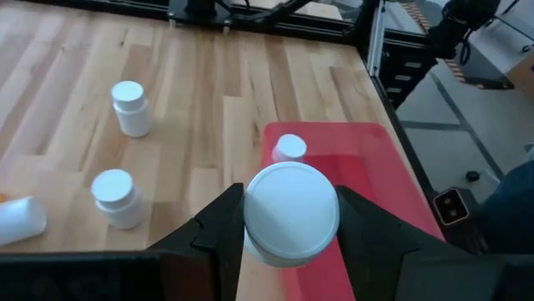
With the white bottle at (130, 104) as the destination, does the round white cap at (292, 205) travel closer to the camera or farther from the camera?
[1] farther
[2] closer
[1] farther
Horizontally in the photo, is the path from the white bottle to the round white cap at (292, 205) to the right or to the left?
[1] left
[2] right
[2] right
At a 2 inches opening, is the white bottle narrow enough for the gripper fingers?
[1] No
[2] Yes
[2] Yes
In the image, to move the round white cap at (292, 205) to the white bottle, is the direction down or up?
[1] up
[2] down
[1] up
